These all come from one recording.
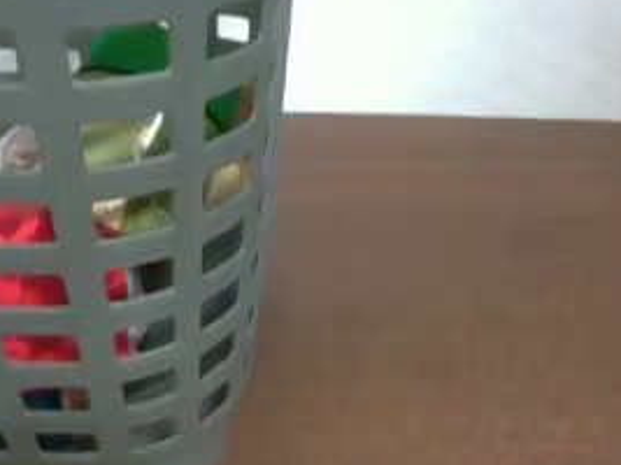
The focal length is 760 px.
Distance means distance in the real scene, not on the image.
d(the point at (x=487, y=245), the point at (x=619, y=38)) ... 25 centimetres
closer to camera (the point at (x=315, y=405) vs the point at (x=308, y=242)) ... the point at (x=315, y=405)
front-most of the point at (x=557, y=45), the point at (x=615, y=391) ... the point at (x=615, y=391)
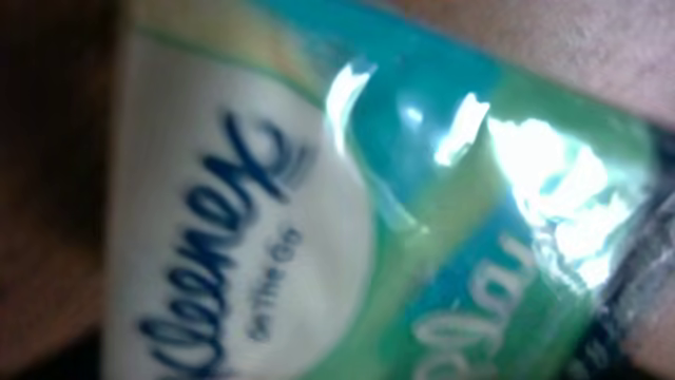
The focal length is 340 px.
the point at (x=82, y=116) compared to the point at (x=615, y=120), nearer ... the point at (x=82, y=116)
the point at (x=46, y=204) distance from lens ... 8 centimetres
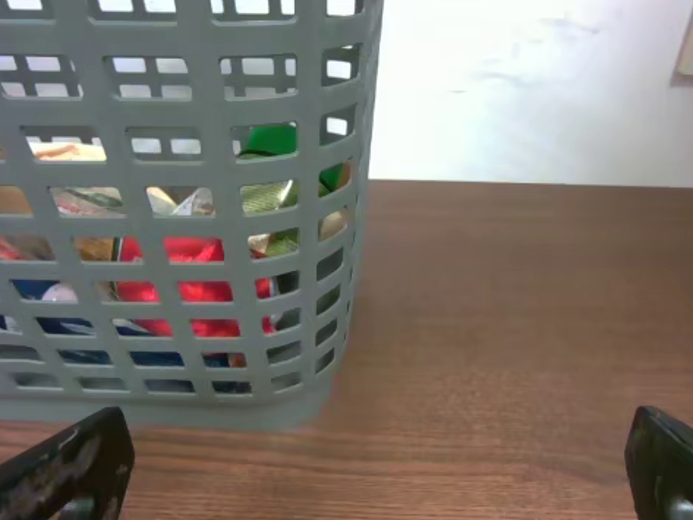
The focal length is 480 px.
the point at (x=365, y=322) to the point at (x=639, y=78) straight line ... 44 centimetres
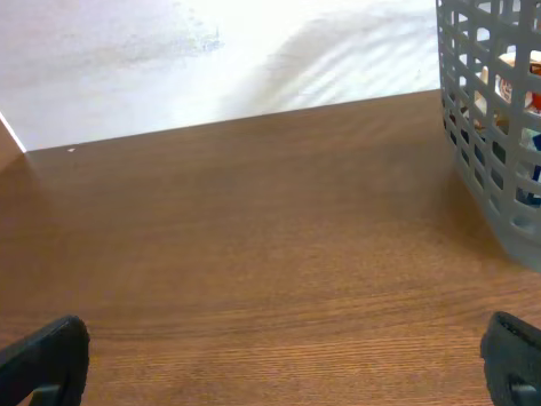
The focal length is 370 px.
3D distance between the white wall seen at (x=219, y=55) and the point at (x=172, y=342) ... 44 centimetres
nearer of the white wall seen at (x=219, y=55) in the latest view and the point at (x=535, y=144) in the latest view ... the point at (x=535, y=144) in the latest view
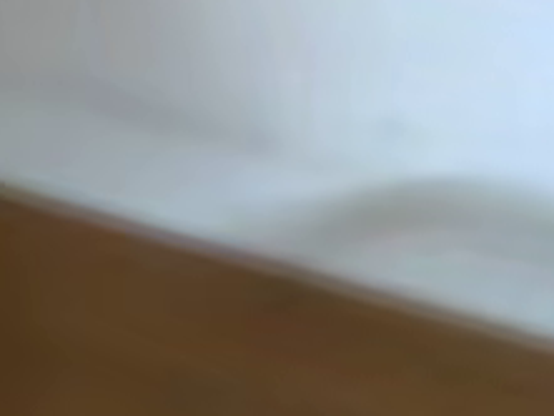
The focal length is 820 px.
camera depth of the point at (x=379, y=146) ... 68 centimetres
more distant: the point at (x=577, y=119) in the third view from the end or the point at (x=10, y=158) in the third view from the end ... the point at (x=577, y=119) in the third view from the end
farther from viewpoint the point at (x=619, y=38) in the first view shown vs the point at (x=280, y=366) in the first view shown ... the point at (x=619, y=38) in the first view shown
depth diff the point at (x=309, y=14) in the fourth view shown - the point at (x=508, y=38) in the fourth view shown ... 33 centimetres
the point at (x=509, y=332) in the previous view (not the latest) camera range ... 8 centimetres
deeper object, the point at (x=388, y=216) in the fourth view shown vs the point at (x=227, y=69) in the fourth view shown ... the point at (x=227, y=69) in the fourth view shown
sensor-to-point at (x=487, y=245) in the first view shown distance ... 45 centimetres
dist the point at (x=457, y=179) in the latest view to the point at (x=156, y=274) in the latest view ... 28 centimetres
